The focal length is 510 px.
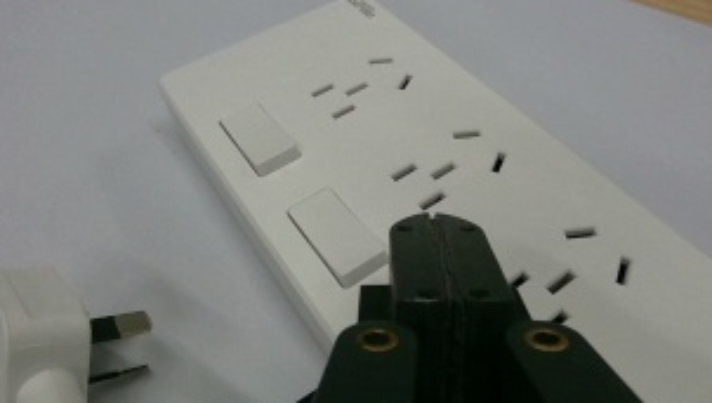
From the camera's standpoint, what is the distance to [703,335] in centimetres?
10.6

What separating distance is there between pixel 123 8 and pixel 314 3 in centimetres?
9.2

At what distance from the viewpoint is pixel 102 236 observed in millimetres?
171

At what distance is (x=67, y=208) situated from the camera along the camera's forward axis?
0.180 metres

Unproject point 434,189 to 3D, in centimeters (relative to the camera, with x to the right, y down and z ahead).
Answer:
(2.2, -0.3, 13.8)

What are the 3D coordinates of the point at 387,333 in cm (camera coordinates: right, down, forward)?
(0.5, 1.9, 7.2)

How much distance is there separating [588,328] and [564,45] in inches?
5.60

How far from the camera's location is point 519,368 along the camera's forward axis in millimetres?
64

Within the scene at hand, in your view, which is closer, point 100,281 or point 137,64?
point 100,281

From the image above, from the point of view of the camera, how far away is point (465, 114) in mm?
155

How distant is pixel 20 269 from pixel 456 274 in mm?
107

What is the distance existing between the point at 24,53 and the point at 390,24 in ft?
0.551

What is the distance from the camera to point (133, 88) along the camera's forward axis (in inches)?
8.55

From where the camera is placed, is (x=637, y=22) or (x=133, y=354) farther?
(x=637, y=22)

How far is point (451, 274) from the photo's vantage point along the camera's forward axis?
8.3 cm

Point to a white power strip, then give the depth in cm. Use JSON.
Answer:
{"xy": [479, 177], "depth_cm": 13.9}

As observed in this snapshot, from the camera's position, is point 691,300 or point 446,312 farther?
point 691,300

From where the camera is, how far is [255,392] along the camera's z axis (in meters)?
0.134
